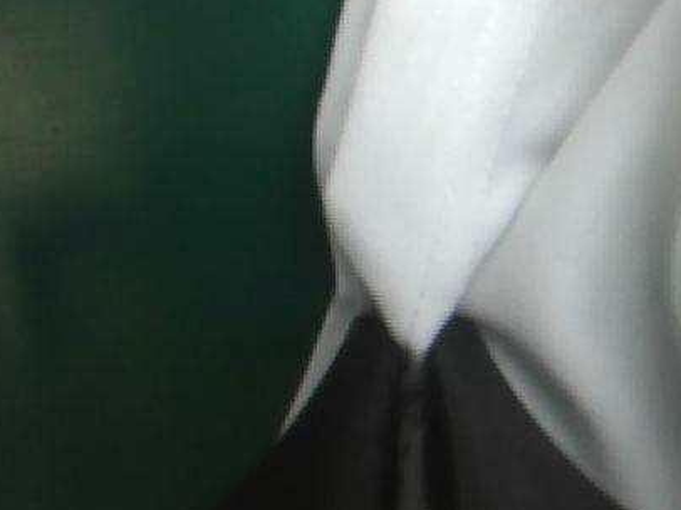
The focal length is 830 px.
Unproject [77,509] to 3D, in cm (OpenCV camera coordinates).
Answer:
(-3.8, 3.6, 13.1)

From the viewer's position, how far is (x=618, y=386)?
0.12 metres

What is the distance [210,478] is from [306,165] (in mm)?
51

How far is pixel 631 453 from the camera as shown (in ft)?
0.39

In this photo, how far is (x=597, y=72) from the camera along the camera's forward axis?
106 millimetres

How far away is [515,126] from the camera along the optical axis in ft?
0.35

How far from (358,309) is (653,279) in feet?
0.13

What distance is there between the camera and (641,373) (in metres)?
0.12

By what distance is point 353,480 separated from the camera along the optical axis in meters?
0.08

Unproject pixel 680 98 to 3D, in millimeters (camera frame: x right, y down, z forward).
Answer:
(44, -20, 104)

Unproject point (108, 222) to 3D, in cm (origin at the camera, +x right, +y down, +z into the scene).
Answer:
(-3.0, -0.4, 11.1)

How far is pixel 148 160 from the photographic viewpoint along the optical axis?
106mm

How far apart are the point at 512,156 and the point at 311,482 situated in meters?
0.05

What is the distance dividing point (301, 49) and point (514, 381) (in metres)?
0.06

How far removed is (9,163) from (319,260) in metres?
0.04

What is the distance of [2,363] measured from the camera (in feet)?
0.39

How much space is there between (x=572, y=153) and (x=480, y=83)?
0.62 inches

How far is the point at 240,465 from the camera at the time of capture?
12.8 centimetres
